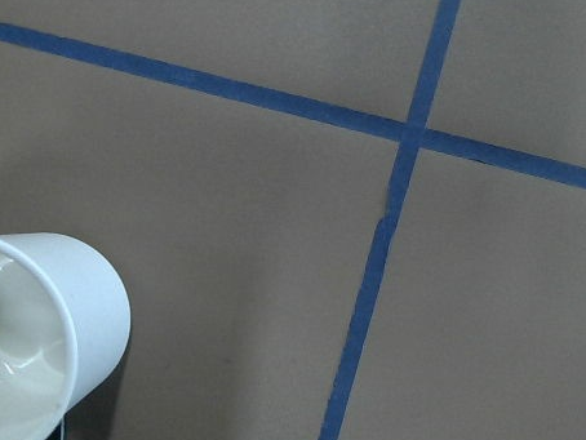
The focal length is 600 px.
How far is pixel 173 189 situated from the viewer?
31.0cm

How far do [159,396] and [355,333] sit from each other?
0.110 meters

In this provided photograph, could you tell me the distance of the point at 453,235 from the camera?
0.304 meters

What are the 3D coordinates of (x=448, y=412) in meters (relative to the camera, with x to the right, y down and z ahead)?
(0.081, 0.100, 0.306)

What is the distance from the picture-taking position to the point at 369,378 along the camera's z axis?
1.010ft

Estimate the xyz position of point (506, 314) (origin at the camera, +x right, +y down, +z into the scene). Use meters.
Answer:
(0.109, 0.048, 0.304)

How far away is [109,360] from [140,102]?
131 millimetres

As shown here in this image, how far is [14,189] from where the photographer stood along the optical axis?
314 mm

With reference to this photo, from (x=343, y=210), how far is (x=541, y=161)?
101 millimetres

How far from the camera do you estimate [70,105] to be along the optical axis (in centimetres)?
31.2

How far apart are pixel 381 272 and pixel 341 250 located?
2.3cm

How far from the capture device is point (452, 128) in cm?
30.3

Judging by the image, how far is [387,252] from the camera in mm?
306

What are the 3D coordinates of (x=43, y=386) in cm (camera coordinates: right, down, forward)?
(-12.9, 8.6, 30.1)

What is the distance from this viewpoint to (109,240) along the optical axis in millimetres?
313

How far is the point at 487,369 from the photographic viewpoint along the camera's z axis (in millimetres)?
305

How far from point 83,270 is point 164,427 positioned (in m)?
0.104

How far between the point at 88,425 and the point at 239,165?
162 mm
